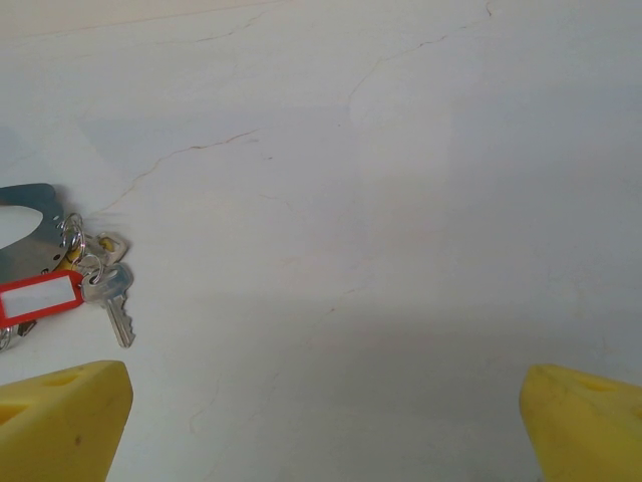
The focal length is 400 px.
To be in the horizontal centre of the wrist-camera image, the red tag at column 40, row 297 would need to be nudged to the right.
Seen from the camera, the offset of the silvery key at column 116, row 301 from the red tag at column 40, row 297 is 0.038 metres right, 0.002 metres down and 0.003 metres forward.
